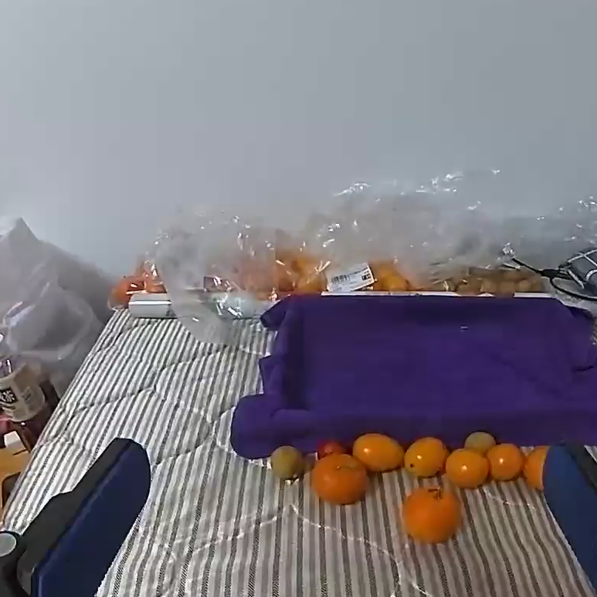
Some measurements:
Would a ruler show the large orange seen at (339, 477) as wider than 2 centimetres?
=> yep
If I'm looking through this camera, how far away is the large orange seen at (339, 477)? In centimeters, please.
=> ~33.4 centimetres
